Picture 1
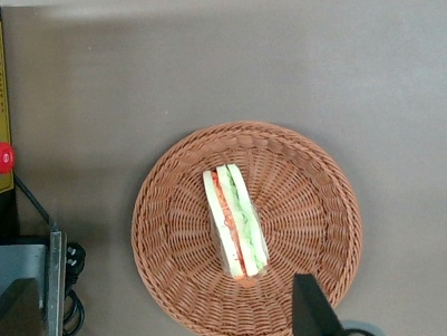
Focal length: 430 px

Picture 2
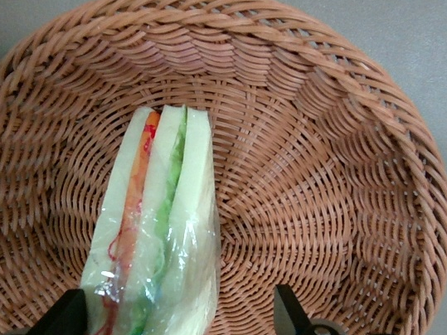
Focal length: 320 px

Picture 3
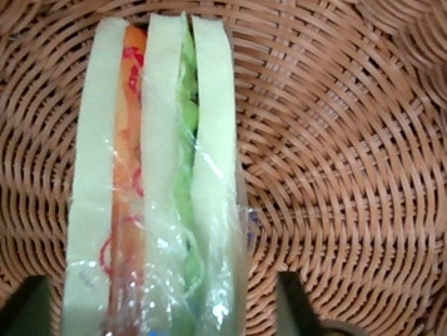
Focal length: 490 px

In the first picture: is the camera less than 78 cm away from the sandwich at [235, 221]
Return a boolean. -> true
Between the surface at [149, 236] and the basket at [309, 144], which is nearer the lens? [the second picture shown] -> the surface at [149, 236]
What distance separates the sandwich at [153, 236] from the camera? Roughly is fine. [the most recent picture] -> ~14 cm
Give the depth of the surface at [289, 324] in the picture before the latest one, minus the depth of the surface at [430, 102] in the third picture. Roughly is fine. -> -6 cm
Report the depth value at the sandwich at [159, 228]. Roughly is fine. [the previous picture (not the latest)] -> ~15 cm
